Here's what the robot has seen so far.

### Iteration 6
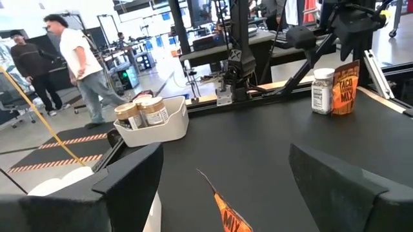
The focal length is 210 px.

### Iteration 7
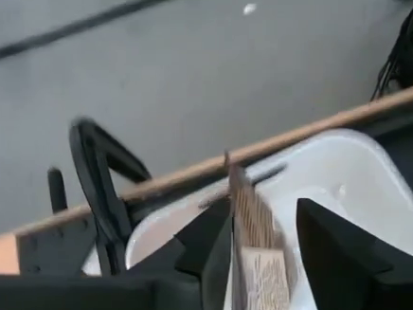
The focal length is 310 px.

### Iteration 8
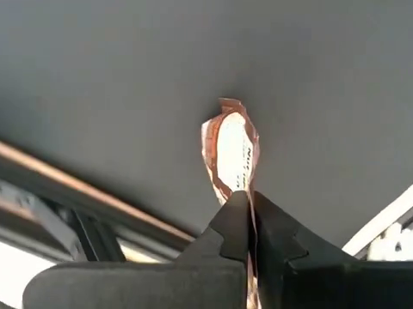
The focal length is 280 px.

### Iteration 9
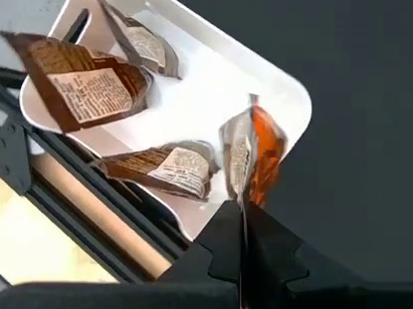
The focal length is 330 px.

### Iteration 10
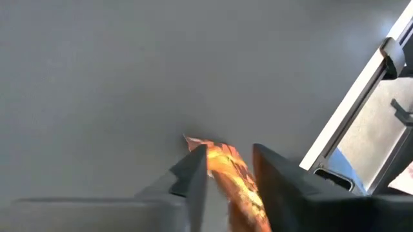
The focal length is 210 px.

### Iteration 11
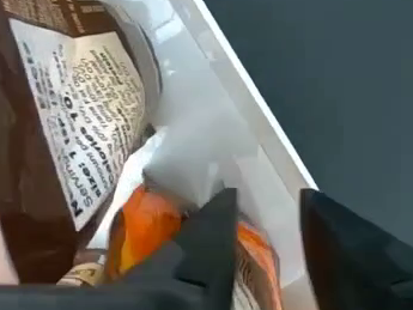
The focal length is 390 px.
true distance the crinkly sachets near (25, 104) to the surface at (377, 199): 0.168 m
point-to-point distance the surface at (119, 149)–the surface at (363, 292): 0.066 m
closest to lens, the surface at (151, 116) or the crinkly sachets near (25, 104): The crinkly sachets near (25, 104)
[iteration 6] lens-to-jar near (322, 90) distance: 0.499 m
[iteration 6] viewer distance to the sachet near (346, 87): 0.480 m
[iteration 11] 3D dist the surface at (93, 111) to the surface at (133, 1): 0.087 m
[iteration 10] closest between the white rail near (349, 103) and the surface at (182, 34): The surface at (182, 34)
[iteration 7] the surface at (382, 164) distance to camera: 0.144 m
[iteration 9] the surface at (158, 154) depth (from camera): 0.249 m
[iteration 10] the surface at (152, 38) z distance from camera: 0.167 m
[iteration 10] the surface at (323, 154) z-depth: 0.262 m
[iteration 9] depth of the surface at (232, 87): 0.302 m
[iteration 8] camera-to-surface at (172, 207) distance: 0.225 m
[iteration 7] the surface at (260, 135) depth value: 1.084 m
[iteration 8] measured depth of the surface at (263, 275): 0.075 m
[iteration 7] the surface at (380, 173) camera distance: 0.147 m
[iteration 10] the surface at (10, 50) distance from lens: 0.134 m
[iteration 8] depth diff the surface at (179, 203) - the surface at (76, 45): 0.049 m
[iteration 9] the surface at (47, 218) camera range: 0.332 m
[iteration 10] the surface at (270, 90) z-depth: 0.220 m
